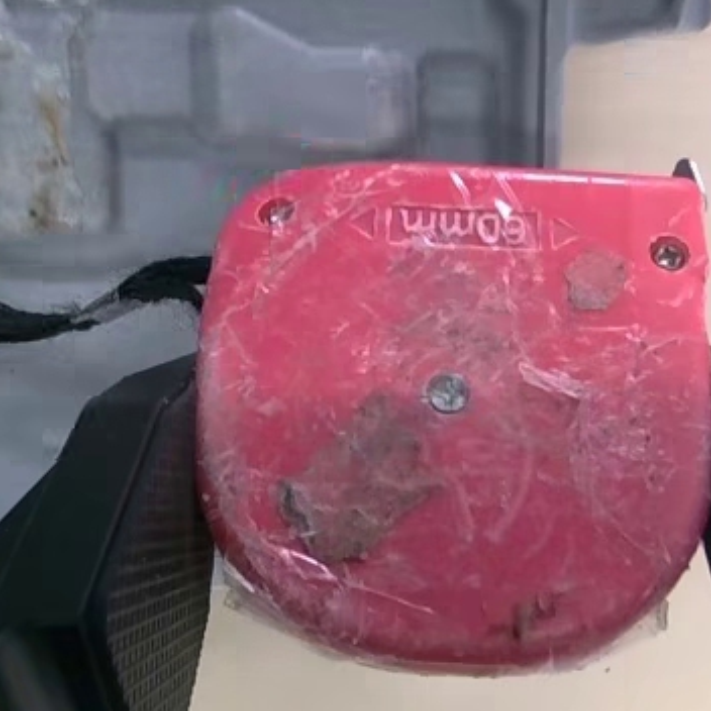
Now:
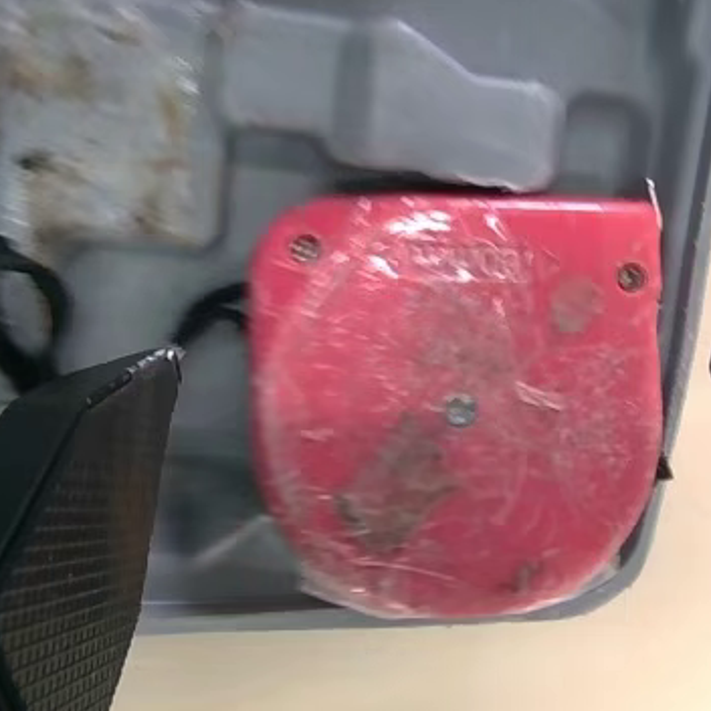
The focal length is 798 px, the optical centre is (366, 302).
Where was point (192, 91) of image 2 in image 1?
[65, 95]
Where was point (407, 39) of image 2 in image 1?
[242, 22]
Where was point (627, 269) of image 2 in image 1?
moved
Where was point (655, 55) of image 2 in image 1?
[489, 11]
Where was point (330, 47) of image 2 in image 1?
[179, 39]
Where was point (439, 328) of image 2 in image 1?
moved
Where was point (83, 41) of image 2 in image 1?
out of view
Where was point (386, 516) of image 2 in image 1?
moved
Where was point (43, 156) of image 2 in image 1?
out of view
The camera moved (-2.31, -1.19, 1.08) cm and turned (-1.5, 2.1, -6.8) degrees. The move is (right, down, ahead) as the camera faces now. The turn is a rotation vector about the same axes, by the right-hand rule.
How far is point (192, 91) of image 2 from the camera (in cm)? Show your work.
Same point in image 1: (65, 95)
Lens distortion: small
Without the rotation = (65, 95) rotated by (1.5, -2.1, 6.8) degrees = (57, 33)
Shift in x = 57 - 192 = -135 px
Pixels from centre = 57 - 366 = -309 px
Depth = (focal length * move right - pixels from centre * move ahead) / shift = (798 * (-2.31) - (-309) * 1.08) / (-135) = (-1843.38 - (-333.72)) / (-135) = -1509.66 / (-135) = 11.2 cm
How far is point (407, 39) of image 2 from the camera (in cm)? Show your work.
Same point in image 1: (242, 22)
Lens distortion: small
Without the rotation = (242, 22) rotated by (1.5, -2.1, 6.8) degrees = (246, -18)
Shift in x = 246 - 407 = -161 px
Pixels from centre = 246 - 366 = -120 px
Depth = (focal length * move right - pixels from centre * move ahead) / shift = (798 * (-2.31) - (-120) * 1.08) / (-161) = (-1843.38 - (-129.6)) / (-161) = -1713.78 / (-161) = 10.6 cm
